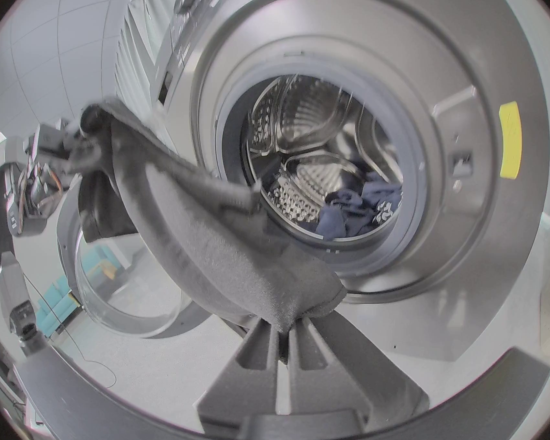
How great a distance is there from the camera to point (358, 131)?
361mm

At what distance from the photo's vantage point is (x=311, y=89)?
377mm

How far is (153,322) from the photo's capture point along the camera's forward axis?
0.322m

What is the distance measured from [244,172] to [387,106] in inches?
11.61

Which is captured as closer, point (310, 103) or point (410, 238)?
point (410, 238)

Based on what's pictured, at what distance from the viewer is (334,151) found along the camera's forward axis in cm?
43.6

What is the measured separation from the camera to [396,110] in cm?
10.3

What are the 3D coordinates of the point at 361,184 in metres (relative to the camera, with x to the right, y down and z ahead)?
(0.247, -0.100, 0.439)

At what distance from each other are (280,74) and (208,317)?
0.521 m

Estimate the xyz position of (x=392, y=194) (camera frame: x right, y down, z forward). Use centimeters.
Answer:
(28.1, -6.0, 34.5)

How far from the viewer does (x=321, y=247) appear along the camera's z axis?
334 mm

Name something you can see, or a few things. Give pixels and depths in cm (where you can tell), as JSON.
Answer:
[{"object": "grey garment", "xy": [214, 240]}, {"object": "drum", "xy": [332, 182], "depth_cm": 51.4}]

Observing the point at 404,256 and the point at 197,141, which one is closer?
the point at 404,256

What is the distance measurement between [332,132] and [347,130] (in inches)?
1.67

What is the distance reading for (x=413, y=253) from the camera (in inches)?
6.30

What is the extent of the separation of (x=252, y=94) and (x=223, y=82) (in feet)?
0.157

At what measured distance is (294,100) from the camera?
428mm

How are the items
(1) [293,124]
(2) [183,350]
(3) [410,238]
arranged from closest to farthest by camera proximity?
(3) [410,238] → (2) [183,350] → (1) [293,124]
